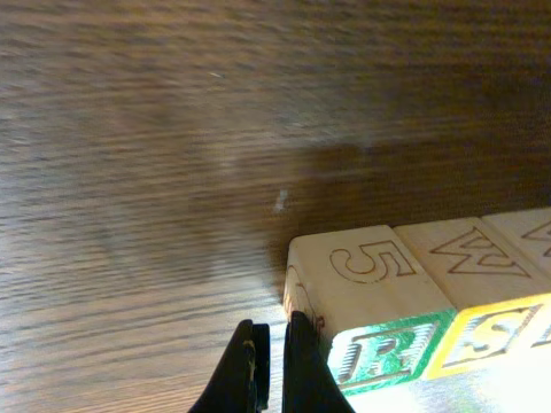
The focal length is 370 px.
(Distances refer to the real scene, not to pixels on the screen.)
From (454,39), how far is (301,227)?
0.06 metres

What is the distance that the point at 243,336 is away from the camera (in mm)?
83

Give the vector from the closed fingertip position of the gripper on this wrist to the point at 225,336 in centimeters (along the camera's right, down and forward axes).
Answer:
(-1.2, 0.8, 2.3)

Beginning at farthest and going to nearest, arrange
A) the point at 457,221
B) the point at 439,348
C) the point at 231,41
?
1. the point at 457,221
2. the point at 439,348
3. the point at 231,41

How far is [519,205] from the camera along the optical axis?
0.12m

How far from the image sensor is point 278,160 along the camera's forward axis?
3.35 inches

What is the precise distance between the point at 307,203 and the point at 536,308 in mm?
62

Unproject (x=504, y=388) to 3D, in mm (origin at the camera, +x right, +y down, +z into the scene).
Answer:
(131, 104, 216)

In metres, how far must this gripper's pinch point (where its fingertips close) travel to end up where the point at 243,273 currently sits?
0.02

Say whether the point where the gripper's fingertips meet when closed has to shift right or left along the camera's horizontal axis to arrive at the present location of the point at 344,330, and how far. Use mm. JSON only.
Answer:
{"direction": "right", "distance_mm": 19}

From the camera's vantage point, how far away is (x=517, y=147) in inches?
4.07

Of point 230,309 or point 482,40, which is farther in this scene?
point 230,309

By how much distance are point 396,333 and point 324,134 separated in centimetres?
4.7

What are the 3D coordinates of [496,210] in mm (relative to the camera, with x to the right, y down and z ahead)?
(68, 1, 117)

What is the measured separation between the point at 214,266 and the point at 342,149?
0.04 meters

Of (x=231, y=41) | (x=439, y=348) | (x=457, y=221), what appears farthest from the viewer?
(x=457, y=221)

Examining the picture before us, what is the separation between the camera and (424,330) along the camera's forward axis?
3.34 inches

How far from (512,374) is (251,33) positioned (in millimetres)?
229

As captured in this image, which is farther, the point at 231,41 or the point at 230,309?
the point at 230,309

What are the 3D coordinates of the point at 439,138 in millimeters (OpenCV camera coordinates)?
(41, -17, 94)

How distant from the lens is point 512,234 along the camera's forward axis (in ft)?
0.36

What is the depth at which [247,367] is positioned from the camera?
2.87 inches

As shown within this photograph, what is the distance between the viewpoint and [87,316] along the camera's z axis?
0.320ft

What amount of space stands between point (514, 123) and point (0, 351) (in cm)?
14.9

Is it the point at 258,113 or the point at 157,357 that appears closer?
the point at 258,113

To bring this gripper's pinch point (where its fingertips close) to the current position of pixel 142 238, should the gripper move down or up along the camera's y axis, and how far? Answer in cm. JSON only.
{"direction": "up", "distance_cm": 2.6}

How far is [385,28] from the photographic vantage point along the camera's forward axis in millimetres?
74
